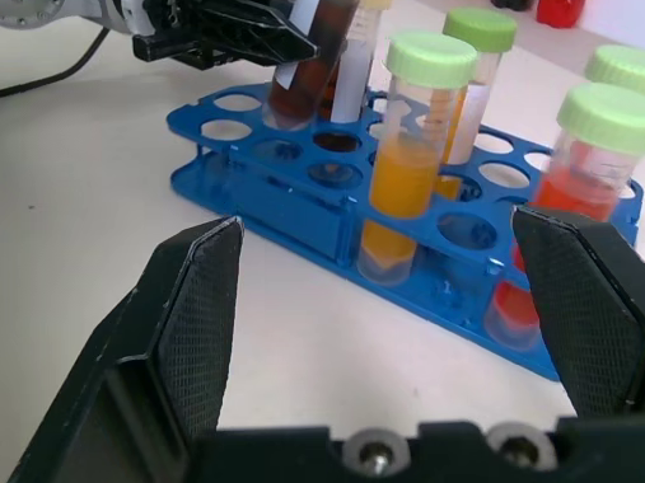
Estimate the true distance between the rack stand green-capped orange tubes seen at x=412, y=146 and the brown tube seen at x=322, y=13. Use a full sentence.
The segment joining the rack stand green-capped orange tubes seen at x=412, y=146 and the brown tube seen at x=322, y=13 has a length of 3.4 inches.
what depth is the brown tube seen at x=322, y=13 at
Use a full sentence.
The brown tube seen at x=322, y=13 sits 9.2 inches from the camera.
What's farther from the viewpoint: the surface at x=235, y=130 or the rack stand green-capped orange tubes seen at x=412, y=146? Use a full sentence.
In this photo, of the surface at x=235, y=130 and the rack stand green-capped orange tubes seen at x=412, y=146, the more distant one is the surface at x=235, y=130.
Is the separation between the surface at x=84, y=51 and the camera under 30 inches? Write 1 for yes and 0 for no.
1
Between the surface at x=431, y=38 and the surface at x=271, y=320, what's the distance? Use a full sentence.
The distance of the surface at x=431, y=38 from the surface at x=271, y=320 is about 5.5 inches.
